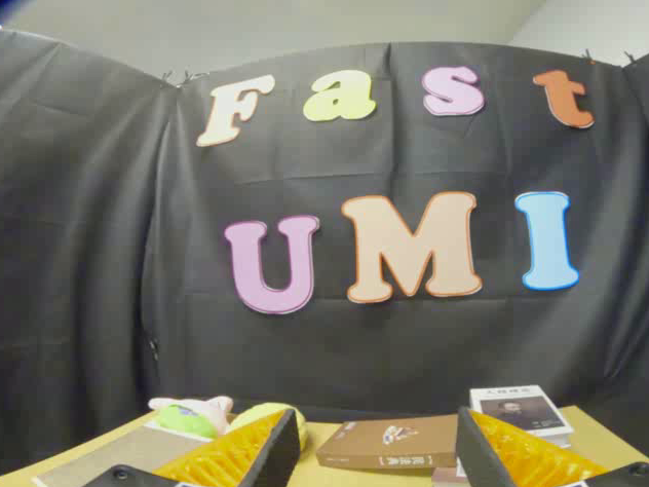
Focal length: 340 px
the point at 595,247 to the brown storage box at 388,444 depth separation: 23.1 centimetres
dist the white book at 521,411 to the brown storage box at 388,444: 26.2 centimetres
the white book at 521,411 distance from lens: 46.7 centimetres
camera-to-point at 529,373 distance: 74.4 centimetres
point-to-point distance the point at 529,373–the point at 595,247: 46.9 centimetres
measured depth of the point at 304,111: 102.5 centimetres
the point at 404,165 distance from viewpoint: 92.1 centimetres
